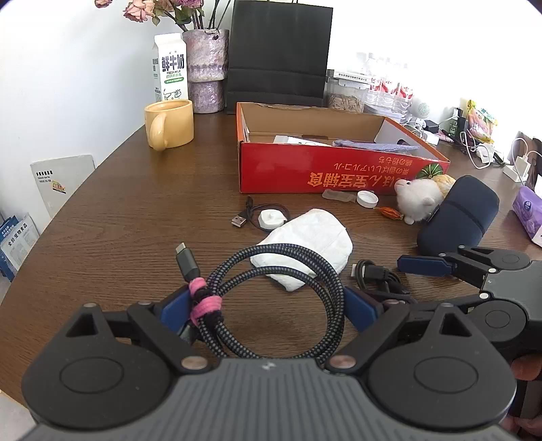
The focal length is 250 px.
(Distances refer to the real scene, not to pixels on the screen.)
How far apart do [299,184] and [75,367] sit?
305 millimetres

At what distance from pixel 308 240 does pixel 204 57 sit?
55.0 centimetres

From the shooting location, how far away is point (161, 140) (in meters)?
0.379

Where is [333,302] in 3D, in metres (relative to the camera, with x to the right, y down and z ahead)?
(0.037, 0.044, 0.139)

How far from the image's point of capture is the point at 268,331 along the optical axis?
18.3 centimetres

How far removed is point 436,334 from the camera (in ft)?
0.205

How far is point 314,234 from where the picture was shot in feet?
0.830

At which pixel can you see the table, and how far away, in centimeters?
(118, 220), 26.9 centimeters

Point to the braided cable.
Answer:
[271, 298]

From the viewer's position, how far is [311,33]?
0.493 meters

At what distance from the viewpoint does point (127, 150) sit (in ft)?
1.408

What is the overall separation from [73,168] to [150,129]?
0.762 metres

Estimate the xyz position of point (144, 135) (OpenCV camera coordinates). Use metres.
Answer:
(-0.280, -0.204, 0.492)

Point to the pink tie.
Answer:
[203,302]

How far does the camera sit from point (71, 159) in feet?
2.539

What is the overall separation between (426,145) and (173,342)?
47.0 centimetres

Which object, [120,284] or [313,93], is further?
[313,93]

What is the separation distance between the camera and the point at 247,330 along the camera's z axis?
7.19 inches

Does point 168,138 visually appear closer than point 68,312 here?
No

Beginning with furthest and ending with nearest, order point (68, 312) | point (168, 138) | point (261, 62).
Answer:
point (261, 62)
point (168, 138)
point (68, 312)
